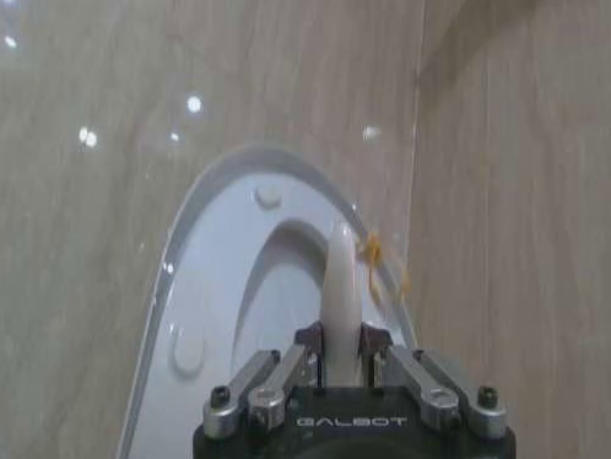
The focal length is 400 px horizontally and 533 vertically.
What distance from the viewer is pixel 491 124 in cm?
97.3

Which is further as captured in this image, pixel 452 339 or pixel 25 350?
pixel 452 339

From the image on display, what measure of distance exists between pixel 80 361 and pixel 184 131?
0.369 meters

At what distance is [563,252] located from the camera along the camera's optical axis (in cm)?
72.4

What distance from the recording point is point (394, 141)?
3.865ft

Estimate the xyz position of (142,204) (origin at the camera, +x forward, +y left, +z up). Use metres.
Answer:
(0.759, 0.303, 0.036)

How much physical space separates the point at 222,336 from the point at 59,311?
38.1 centimetres

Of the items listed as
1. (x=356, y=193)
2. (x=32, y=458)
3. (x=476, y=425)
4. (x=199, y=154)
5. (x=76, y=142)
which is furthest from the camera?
(x=356, y=193)

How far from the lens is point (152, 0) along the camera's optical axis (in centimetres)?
84.4

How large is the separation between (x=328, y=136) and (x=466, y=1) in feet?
1.899

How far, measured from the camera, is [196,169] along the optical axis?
2.708ft

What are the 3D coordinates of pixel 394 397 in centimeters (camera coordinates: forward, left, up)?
(13.1, -2.9, -4.1)

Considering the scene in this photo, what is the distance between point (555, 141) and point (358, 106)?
1.664ft

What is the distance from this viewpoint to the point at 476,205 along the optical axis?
939mm

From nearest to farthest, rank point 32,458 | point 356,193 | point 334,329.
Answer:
1. point 334,329
2. point 32,458
3. point 356,193

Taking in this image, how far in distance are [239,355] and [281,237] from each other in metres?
0.136

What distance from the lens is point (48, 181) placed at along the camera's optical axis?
68.9 cm

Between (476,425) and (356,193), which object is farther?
(356,193)

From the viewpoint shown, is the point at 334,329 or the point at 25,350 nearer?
the point at 334,329

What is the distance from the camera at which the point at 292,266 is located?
596mm

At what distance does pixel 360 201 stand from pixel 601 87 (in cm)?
55.3

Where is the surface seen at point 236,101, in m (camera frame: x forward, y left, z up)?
(0.895, 0.155, 0.216)

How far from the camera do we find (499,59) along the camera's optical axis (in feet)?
3.294
